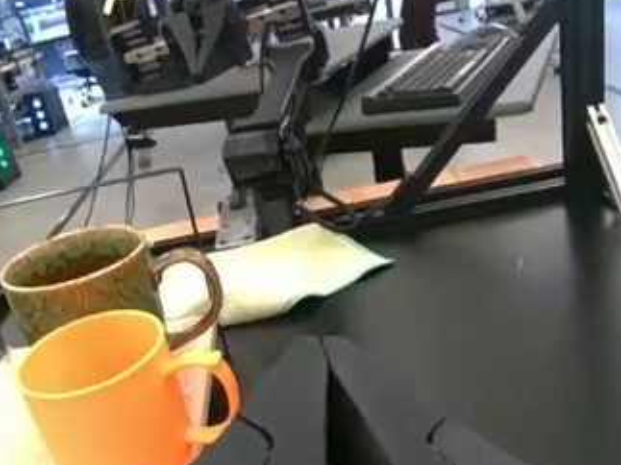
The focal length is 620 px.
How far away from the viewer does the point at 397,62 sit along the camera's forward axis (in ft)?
4.08

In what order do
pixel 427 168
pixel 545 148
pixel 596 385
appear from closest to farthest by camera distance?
pixel 596 385, pixel 427 168, pixel 545 148

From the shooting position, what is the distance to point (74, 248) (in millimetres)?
435

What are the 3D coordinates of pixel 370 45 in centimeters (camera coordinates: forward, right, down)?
(115.6, 10.5, -33.9)

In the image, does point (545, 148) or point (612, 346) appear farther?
point (545, 148)

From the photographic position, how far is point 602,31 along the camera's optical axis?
0.64 metres

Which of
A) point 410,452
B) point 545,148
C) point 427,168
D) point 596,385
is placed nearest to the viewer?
point 410,452

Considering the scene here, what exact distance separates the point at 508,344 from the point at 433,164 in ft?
0.86

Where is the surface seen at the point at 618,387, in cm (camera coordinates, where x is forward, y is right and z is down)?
(42.4, 20.4, 10.4)

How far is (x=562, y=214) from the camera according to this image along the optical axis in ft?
2.16

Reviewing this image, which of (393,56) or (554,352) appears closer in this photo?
(554,352)

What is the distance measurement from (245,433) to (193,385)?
0.40 meters

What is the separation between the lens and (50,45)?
15.542 feet

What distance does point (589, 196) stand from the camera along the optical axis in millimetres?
683

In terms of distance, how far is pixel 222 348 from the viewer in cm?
54.6

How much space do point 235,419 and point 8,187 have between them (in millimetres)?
4325

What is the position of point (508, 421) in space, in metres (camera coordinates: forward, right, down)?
(0.411, 0.129, 0.124)

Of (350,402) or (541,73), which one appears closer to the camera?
(350,402)

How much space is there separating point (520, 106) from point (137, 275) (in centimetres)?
61.7

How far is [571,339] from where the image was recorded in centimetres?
47.6

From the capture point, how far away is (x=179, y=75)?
57.3 cm

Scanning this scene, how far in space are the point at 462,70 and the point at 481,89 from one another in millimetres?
302

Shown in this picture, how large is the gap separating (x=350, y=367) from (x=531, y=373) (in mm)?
399
